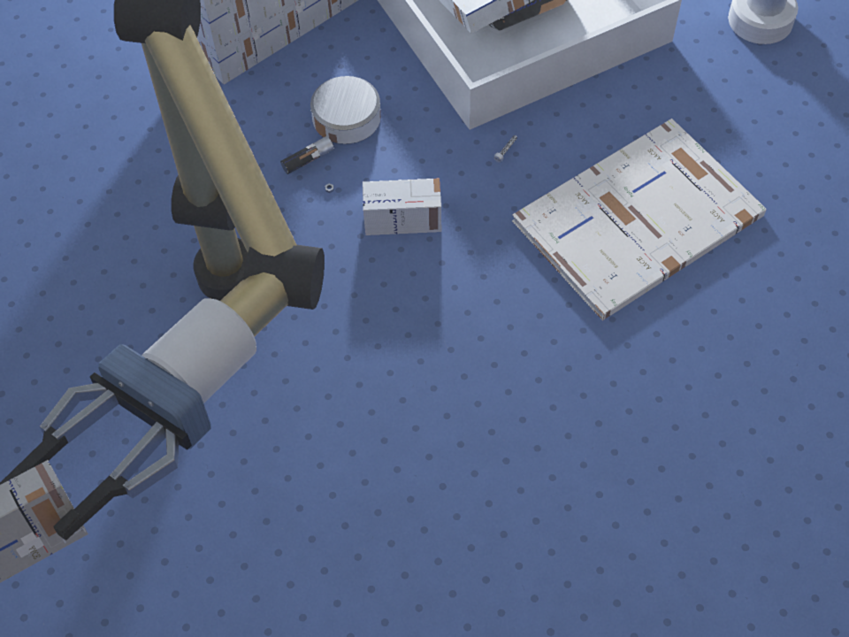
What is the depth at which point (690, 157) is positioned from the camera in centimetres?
146.4

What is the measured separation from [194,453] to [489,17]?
63.1 centimetres

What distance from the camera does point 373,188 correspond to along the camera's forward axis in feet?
4.603

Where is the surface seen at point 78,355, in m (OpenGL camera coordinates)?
(-0.385, -0.041, -1.358)

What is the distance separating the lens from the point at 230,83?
1.553 metres

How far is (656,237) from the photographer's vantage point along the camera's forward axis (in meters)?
1.407

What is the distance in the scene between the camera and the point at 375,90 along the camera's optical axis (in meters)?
1.500

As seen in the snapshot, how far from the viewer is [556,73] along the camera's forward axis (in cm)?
150.6

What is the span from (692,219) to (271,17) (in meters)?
0.576

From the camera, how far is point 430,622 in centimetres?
119.9

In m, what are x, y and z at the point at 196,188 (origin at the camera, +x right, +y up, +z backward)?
(-0.229, 0.130, -1.227)

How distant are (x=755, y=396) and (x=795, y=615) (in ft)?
0.784

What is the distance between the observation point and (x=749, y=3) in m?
1.552

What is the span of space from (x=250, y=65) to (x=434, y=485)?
2.035 feet

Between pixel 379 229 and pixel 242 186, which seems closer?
pixel 242 186

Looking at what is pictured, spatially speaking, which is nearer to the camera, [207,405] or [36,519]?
[36,519]

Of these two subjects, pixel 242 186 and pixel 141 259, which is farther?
pixel 141 259
